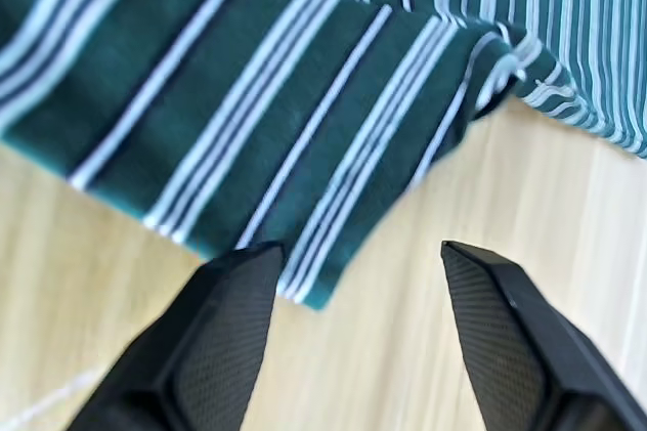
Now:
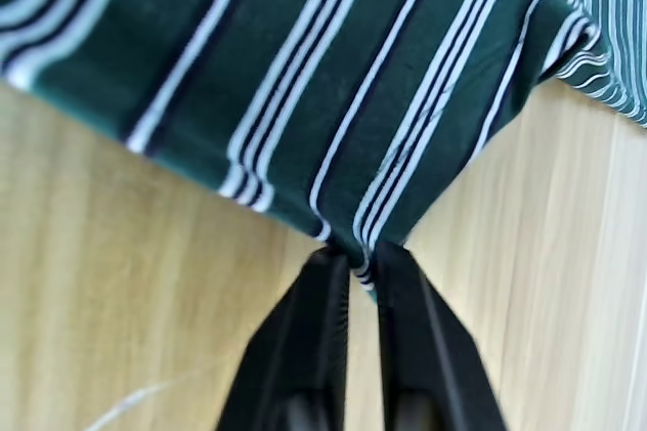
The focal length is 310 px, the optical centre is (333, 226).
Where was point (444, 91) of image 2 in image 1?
[391, 123]
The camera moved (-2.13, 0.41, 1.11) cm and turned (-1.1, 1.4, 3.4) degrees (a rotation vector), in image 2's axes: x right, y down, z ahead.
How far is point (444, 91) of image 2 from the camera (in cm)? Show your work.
In image 1: (391, 123)
Lens distortion: small
With the camera's turn undone = (391, 123) rotated by (1.1, -1.4, -3.4) degrees = (377, 114)
Parallax in x = 377 - 444 = -67 px
Pixels from centre = 377 - 333 = 44 px
Depth = (focal length * move right - pixels from centre * move ahead) / parallax = (310 * (-2.13) - 44 * 1.11) / (-67) = (-660.3 - 48.84) / (-67) = -709.14 / (-67) = 10.6 cm
